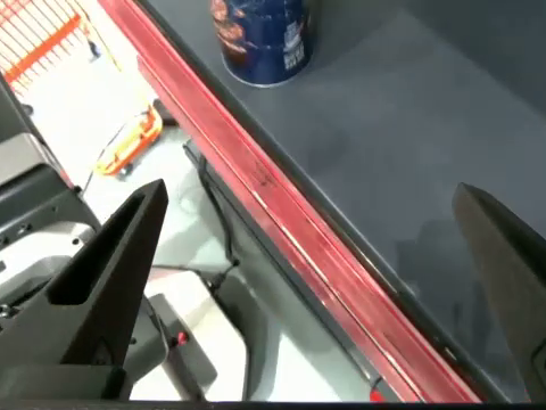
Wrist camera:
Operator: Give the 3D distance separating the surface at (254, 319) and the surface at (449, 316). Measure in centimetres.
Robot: 108.4 centimetres
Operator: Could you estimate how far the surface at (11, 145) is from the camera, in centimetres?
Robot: 44.2 centimetres
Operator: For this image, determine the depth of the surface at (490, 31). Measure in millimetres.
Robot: 261 millimetres
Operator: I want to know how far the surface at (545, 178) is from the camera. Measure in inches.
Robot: 8.8 inches
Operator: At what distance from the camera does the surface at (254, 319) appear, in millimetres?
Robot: 1231 millimetres
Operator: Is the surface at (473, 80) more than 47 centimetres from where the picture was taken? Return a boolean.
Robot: False
